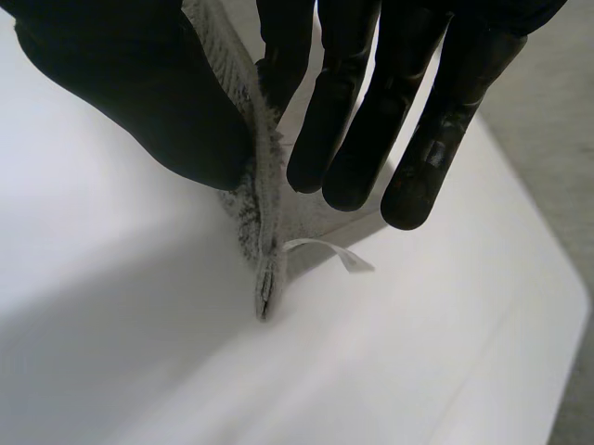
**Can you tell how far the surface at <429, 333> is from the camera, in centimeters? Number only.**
37.6

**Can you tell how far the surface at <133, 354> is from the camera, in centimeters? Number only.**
24.0

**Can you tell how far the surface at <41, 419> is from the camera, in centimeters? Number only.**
21.2

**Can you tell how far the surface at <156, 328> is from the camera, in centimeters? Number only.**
25.0

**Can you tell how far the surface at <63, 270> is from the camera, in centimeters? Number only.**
23.3

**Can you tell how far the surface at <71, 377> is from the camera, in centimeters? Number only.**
22.2

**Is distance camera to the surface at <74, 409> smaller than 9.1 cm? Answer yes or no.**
no

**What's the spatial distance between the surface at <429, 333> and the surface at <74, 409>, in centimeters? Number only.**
31.4

